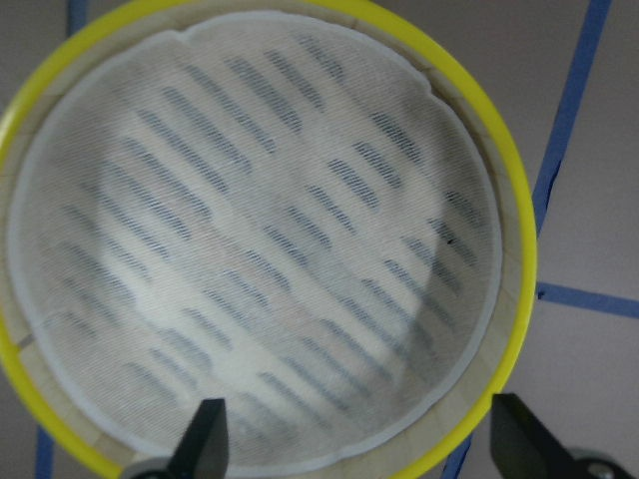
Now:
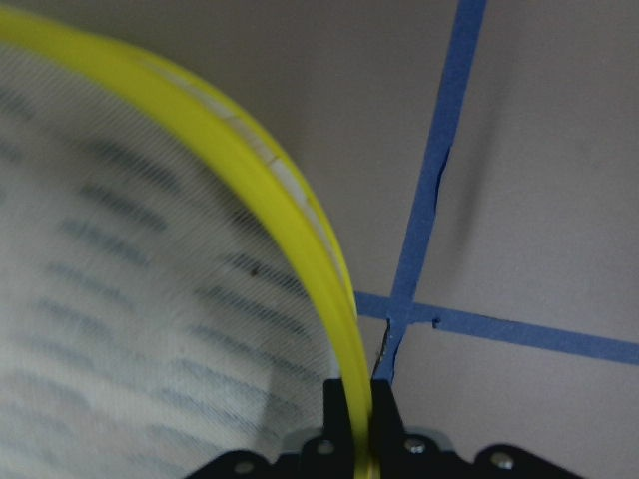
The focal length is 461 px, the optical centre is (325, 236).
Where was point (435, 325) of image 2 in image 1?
[540, 297]
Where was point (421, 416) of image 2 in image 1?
[525, 366]
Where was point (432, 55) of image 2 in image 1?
[552, 92]
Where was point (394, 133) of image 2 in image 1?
[519, 150]
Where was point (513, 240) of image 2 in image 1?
[604, 231]
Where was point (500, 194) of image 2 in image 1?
[596, 195]
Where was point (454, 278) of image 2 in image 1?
[557, 260]
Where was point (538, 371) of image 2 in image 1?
[617, 332]
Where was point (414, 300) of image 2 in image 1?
hidden
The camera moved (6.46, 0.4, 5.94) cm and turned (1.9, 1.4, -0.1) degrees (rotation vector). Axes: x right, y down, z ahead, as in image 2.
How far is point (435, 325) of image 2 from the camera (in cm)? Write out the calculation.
Same point in image 1: (540, 297)
Lens distortion: small
Corrected for the turn = (540, 297) rotated by (-1.9, -1.4, 0.1) degrees = (527, 312)
Parallax in x = 527 - 435 = 92 px
Pixels from centre = 527 - 325 = 202 px
Depth = (focal length * move right - pixels from centre * move ahead) / parallax = (461 * 6.46 - 202 * 5.94) / 92 = (2978.06 - 1199.88) / 92 = 1778.18 / 92 = 19.3 cm
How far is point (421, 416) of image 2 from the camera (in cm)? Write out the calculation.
Same point in image 1: (525, 366)
Lens distortion: small
Corrected for the turn = (525, 366) rotated by (-1.9, -1.4, 0.1) degrees = (513, 382)
Parallax in x = 513 - 421 = 92 px
Pixels from centre = 513 - 325 = 188 px
Depth = (focal length * move right - pixels from centre * move ahead) / parallax = (461 * 6.46 - 188 * 5.94) / 92 = (2978.06 - 1116.72) / 92 = 1861.34 / 92 = 20.2 cm
